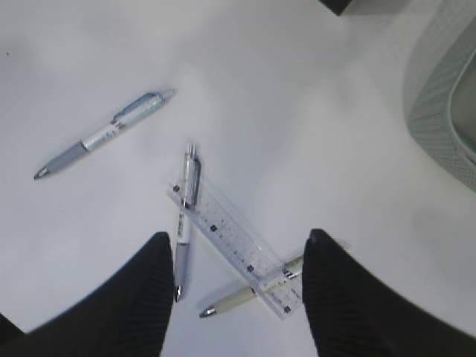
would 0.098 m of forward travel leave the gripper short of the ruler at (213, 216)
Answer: Yes
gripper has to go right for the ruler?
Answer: No
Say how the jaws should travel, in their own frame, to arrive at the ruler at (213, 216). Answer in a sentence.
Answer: Go 0.018 m left, 0.113 m down and 0.193 m forward.
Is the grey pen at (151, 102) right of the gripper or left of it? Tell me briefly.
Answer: Left, judging by the image.
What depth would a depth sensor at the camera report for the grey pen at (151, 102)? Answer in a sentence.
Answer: The depth is 0.340 m.
